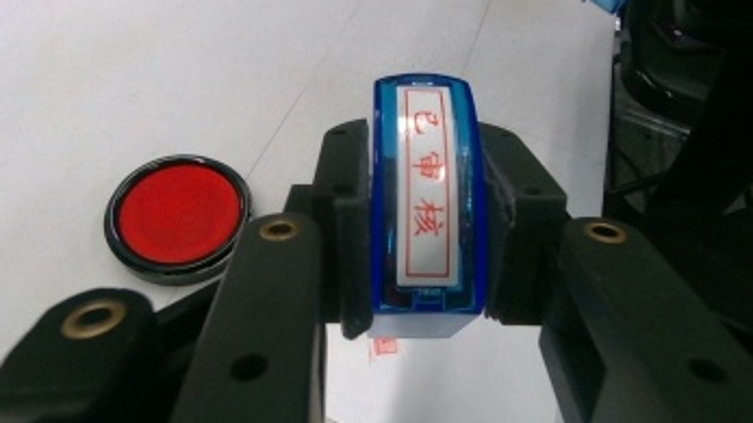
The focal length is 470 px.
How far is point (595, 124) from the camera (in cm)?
32.4
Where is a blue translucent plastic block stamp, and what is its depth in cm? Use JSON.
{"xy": [426, 165], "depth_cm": 9.7}
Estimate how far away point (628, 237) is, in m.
0.078
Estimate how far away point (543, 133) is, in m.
0.312
